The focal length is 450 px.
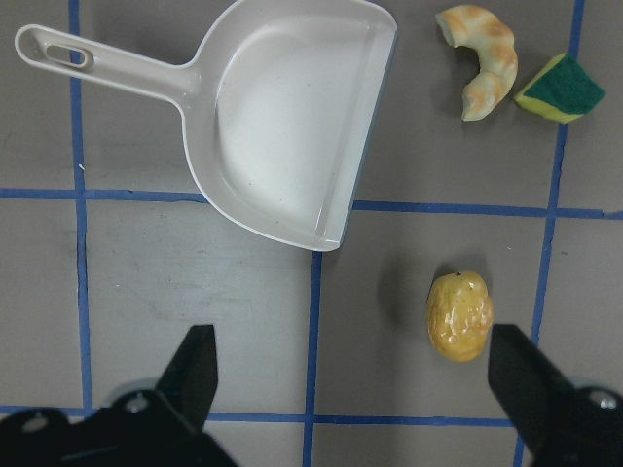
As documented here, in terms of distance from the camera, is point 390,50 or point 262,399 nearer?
point 390,50

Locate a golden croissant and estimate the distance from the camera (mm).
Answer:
(492, 58), 425 mm

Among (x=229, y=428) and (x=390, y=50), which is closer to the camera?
(x=390, y=50)

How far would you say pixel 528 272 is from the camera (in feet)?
1.551

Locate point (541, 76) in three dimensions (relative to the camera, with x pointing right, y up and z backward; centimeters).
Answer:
(22.0, 15.2, -43.8)

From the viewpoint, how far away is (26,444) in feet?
0.288

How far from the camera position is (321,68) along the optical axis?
44.9 centimetres

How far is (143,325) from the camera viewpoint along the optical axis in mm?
468

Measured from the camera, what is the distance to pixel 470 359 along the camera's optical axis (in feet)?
1.416

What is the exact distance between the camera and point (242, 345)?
0.471 meters

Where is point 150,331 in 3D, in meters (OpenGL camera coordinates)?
(-0.172, -0.103, -0.469)

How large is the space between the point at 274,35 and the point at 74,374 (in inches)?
15.93

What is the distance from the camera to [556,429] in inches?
3.77

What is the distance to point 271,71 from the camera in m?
0.451

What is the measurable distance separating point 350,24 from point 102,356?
0.422 metres

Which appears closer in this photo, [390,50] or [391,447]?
[390,50]

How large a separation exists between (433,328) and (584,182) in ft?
0.726

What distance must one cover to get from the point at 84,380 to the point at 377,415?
309 millimetres
